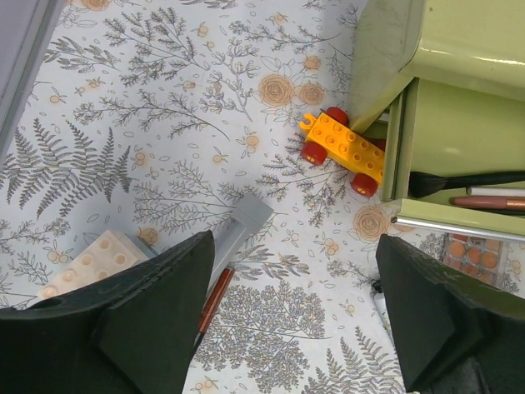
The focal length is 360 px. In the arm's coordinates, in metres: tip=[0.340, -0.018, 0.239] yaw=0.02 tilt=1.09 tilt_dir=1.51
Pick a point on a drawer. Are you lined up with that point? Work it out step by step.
Drawer: at (511, 137)
Going straight down, the gripper lands at: (262, 264)
Error right in the image ≈ 0.230 m
Error up in the image ≈ 0.117 m
Image right, in the arm's axes = (cos(yaw), sin(yaw)) = (cos(0.02), sin(0.02)) = (1.000, 0.020)
Image up, in the arm's axes = (-sin(yaw), cos(yaw)) = (-0.020, 1.000)
Move = error right × image right + error up × image up = 0.230 × (1.000, 0.020) + 0.117 × (-0.020, 1.000) = (0.228, 0.122) m
Goal = tip + move = (0.340, -0.018) + (0.228, 0.122) = (0.568, 0.104) m
Distance to move = √(0.228² + 0.122²) = 0.259 m
Lined up (within 0.02 m)? 0.259 ≥ 0.02, so no
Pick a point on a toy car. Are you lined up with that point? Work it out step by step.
Toy car: at (342, 150)
Going straight down, the gripper lands at: (262, 264)
Error right in the image ≈ 0.077 m
Error up in the image ≈ 0.115 m
Image right, in the arm's axes = (cos(yaw), sin(yaw)) = (cos(0.02), sin(0.02)) = (1.000, 0.020)
Image up, in the arm's axes = (-sin(yaw), cos(yaw)) = (-0.020, 1.000)
Move = error right × image right + error up × image up = 0.077 × (1.000, 0.020) + 0.115 × (-0.020, 1.000) = (0.075, 0.117) m
Goal = tip + move = (0.340, -0.018) + (0.075, 0.117) = (0.415, 0.099) m
Distance to move = √(0.075² + 0.117²) = 0.139 m
Lined up (within 0.02 m)? 0.139 ≥ 0.02, so no
